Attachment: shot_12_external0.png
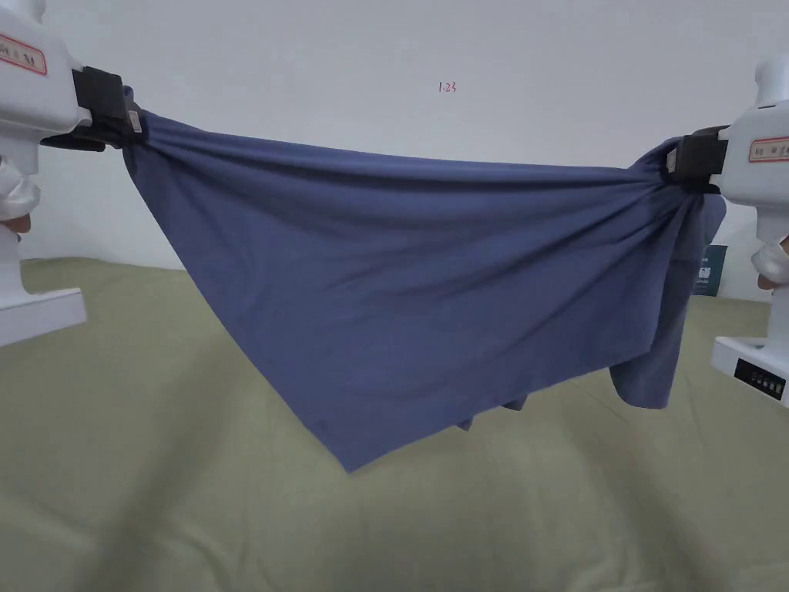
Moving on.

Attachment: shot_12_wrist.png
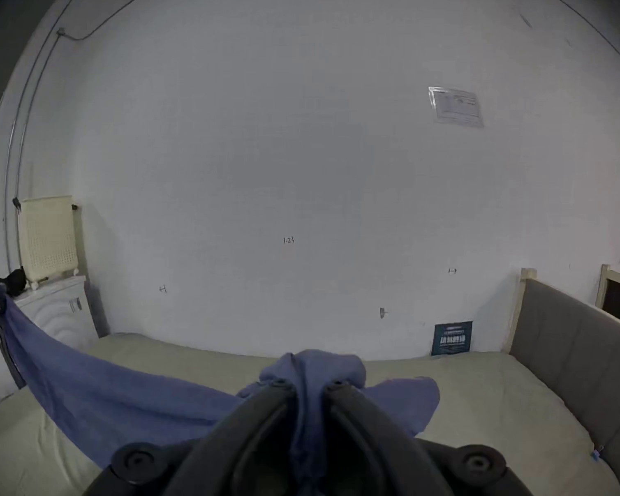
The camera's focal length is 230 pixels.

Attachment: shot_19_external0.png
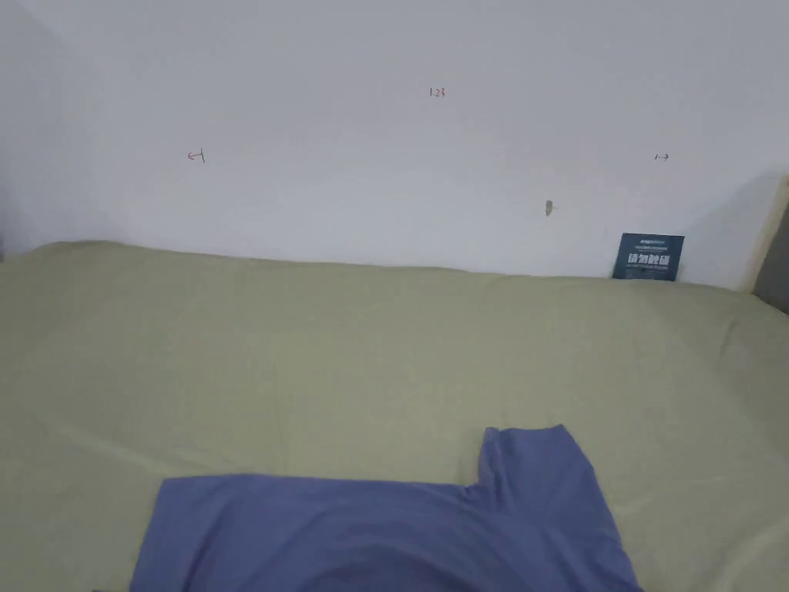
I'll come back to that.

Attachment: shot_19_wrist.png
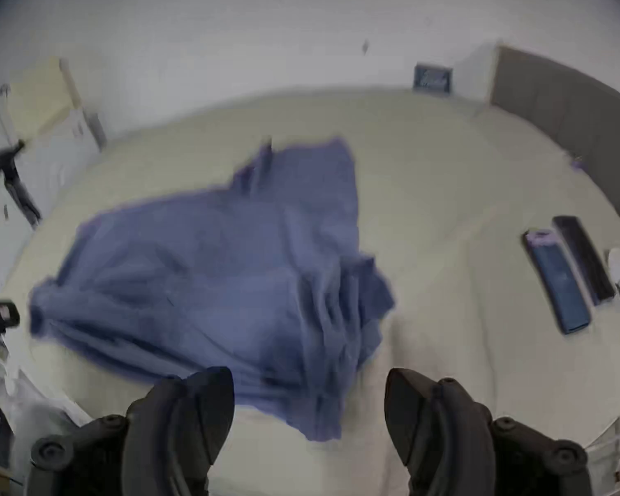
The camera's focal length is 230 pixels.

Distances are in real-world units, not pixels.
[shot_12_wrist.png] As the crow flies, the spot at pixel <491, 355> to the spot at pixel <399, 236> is 0.620 metres.
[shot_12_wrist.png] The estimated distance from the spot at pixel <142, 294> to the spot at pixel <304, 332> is 0.841 metres.
